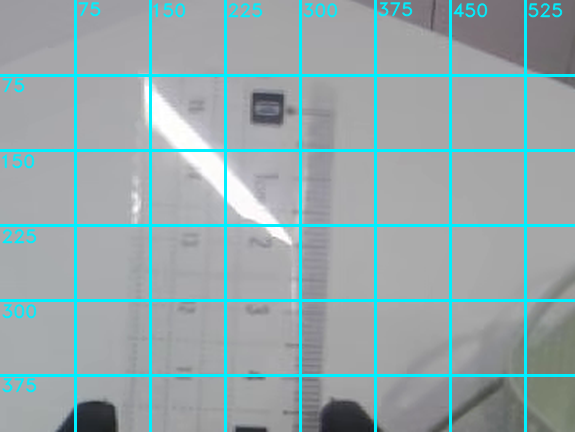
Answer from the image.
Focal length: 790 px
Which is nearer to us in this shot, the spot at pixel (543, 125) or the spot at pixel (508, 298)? The spot at pixel (508, 298).
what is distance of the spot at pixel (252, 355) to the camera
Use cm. Roughly 11.7 cm.
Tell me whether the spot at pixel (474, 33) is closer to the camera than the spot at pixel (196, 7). No.
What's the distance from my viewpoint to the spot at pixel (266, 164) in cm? Roughly 11.6 cm.
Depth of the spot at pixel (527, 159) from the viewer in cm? Roughly 63.9 cm.
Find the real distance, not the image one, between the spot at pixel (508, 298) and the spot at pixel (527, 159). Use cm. Roughly 16.1 cm.
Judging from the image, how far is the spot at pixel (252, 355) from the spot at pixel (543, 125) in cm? Roughly 60.7 cm.
